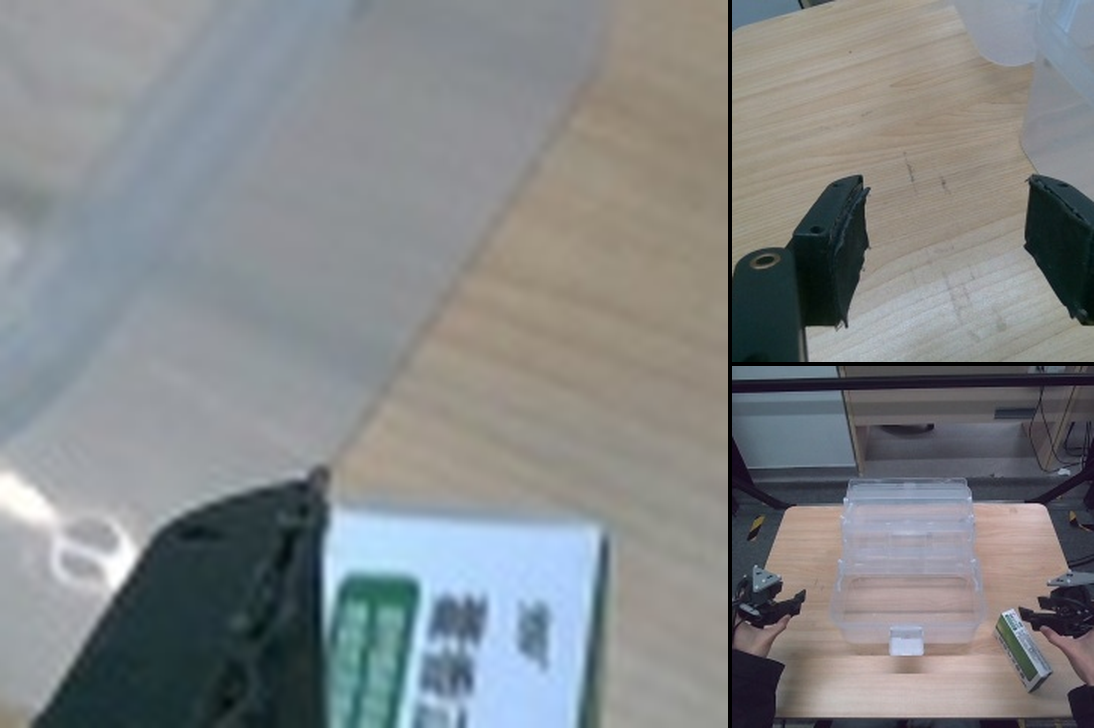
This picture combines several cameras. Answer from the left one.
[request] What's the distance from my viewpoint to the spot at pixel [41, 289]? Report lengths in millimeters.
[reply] 173 mm.
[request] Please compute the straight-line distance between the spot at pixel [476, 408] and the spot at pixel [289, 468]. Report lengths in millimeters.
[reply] 33 mm.
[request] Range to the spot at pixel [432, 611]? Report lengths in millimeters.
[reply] 154 mm.
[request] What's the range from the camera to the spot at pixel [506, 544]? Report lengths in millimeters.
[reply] 158 mm.
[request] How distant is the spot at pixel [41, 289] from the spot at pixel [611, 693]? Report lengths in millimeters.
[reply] 116 mm.
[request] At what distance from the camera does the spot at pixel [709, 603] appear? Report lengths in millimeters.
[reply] 249 mm.
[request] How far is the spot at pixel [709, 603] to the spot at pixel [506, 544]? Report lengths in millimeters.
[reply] 102 mm.
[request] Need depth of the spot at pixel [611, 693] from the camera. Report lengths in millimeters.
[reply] 244 mm.
